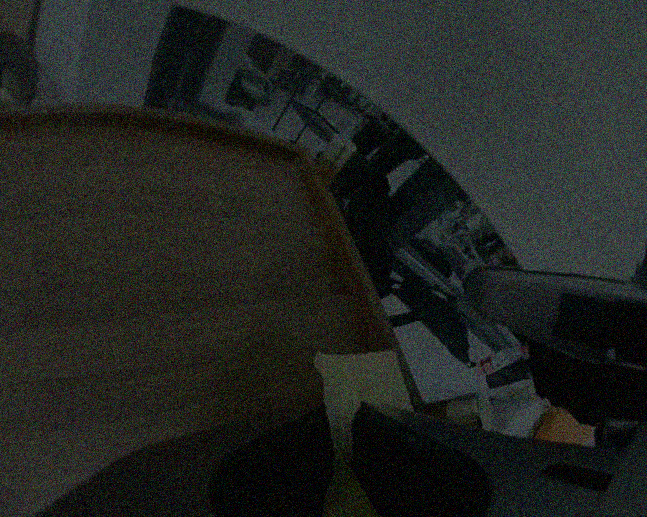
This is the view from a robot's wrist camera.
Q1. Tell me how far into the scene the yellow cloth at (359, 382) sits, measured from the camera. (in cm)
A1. 10.0

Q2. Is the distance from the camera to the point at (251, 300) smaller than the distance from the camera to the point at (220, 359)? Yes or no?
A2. No.

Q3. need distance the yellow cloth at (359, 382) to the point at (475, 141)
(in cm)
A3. 56.6

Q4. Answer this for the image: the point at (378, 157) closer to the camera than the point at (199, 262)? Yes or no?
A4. No.

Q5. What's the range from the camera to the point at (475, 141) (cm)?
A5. 42.2

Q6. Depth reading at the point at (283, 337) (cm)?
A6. 11.2

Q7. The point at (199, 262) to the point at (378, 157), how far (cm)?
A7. 137.7

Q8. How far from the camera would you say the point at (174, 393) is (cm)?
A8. 7.2

